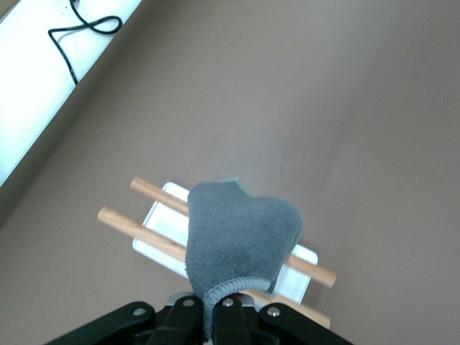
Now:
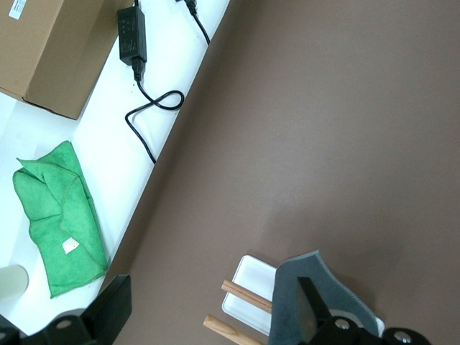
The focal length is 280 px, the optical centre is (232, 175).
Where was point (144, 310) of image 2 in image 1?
[29, 253]
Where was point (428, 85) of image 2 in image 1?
[358, 35]
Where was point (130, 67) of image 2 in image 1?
out of view
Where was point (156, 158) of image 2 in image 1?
[78, 79]
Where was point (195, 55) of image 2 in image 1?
out of view
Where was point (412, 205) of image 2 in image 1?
[345, 138]
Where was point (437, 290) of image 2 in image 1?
[368, 221]
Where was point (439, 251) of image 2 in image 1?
[370, 183]
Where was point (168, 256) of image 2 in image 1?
[74, 186]
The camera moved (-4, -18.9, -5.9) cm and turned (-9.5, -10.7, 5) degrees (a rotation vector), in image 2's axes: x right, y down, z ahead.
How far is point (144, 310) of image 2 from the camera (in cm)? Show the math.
Same point in image 1: (29, 253)
Lens distortion: small
Corrected for the turn = (29, 253) rotated by (9.5, 10.7, -5) degrees = (109, 212)
Shift in y = 212 - 310 = -98 px
Pixels from centre = 212 - 175 = 37 px
Depth = (focal length · move down - pixels from centre · move ahead) / shift = (280 · (-18.9) - 37 · (-5.9)) / (-98) = (-5292 - (-218.3)) / (-98) = -5073.7 / (-98) = 51.8 cm
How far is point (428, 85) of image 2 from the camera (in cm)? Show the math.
Same point in image 1: (358, 35)
Lens distortion: small
Corrected for the turn = (358, 35) rotated by (9.5, 10.7, -5) degrees = (429, -67)
Shift in y = -67 - 85 = -152 px
Pixels from centre = -67 - 175 = -242 px
Depth = (focal length · move down - pixels from centre · move ahead) / shift = (280 · (-18.9) - (-242) · (-5.9)) / (-152) = (-5292 - 1427.8) / (-152) = -6719.8 / (-152) = 44.2 cm
